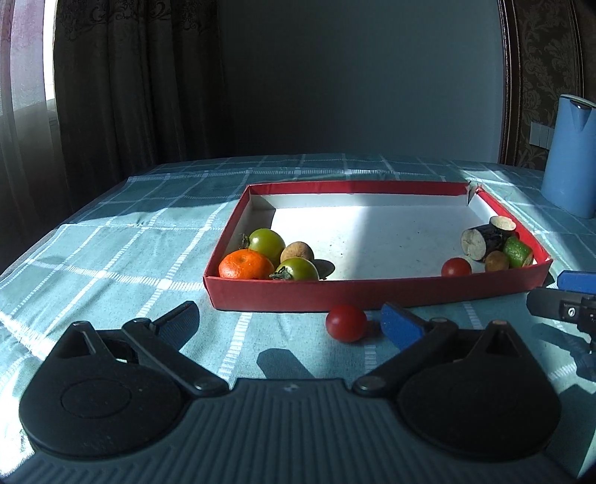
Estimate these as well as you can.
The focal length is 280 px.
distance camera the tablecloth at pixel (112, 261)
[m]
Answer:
0.273
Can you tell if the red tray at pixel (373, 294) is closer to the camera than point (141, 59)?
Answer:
Yes.
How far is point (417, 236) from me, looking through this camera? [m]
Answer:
0.285
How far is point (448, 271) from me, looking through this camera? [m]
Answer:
0.205
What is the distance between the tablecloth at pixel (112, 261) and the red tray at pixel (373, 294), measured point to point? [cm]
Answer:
27.9
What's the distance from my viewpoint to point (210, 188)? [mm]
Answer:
452
